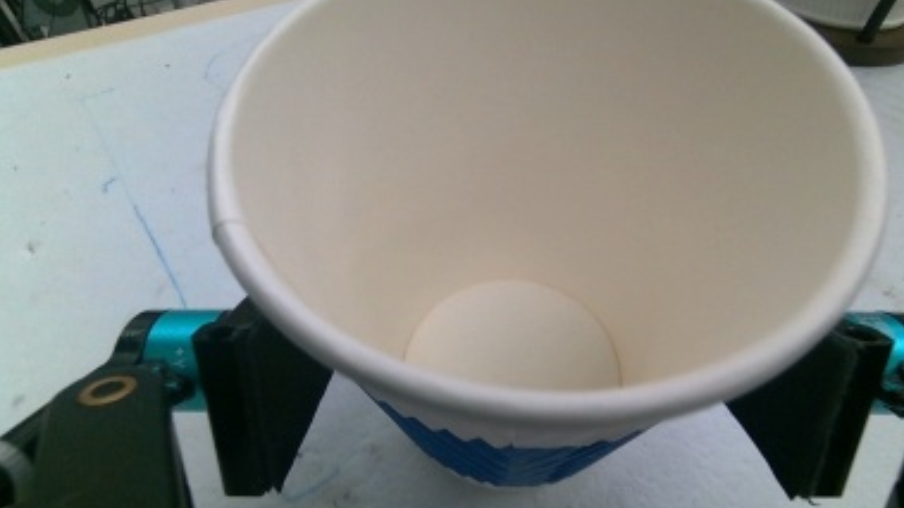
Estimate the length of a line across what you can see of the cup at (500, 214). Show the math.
True span ≈ 7.2 cm
Opposite edges: (211, 214), (883, 214)
Span in the image = 883 - 211 = 672 px
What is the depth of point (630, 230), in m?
0.099
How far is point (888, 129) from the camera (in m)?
0.232
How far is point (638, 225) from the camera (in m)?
0.097
